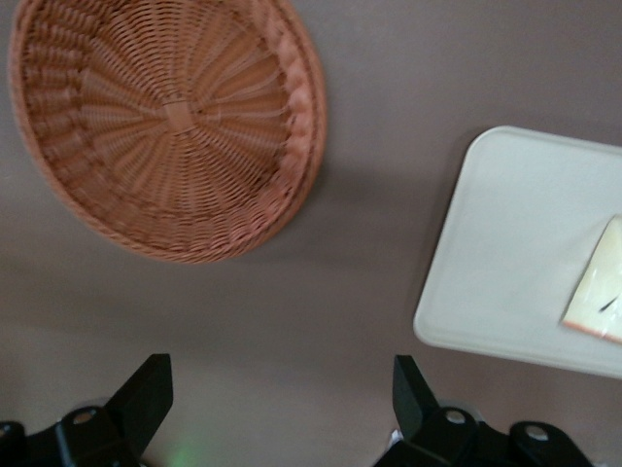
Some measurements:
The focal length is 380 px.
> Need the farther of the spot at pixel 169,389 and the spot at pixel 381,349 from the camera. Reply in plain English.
Seen from the camera, of the spot at pixel 169,389 and the spot at pixel 381,349 the further one is the spot at pixel 381,349.
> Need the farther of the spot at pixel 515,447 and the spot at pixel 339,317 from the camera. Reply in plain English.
Seen from the camera, of the spot at pixel 515,447 and the spot at pixel 339,317 the further one is the spot at pixel 339,317.
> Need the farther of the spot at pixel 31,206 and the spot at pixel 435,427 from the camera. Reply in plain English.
Seen from the camera, of the spot at pixel 31,206 and the spot at pixel 435,427 the further one is the spot at pixel 31,206.
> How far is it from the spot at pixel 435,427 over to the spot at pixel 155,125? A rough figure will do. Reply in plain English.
The distance separating the spot at pixel 435,427 and the spot at pixel 155,125 is roughly 39 cm.
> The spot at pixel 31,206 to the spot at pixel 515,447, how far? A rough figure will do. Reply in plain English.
In the real scene, the spot at pixel 31,206 and the spot at pixel 515,447 are separated by 53 cm, point to point.
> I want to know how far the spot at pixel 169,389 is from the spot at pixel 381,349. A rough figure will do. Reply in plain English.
Measured in 3D, the distance from the spot at pixel 169,389 to the spot at pixel 381,349 is 38 cm.
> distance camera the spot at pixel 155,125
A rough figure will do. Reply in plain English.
Looking through the camera, the spot at pixel 155,125 is about 39 cm away.
